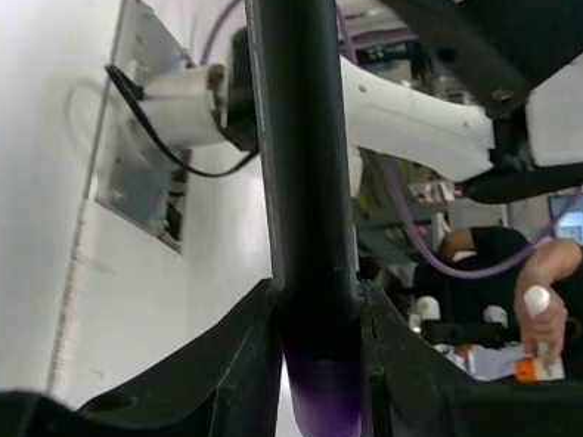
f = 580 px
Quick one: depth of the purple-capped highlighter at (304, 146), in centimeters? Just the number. 10.2
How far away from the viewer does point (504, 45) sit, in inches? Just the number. 9.3
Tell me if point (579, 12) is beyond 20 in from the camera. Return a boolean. False
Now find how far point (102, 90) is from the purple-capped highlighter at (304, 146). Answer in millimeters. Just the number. 417
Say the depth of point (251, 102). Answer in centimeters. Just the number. 44.6
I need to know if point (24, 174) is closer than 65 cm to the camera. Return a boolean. True
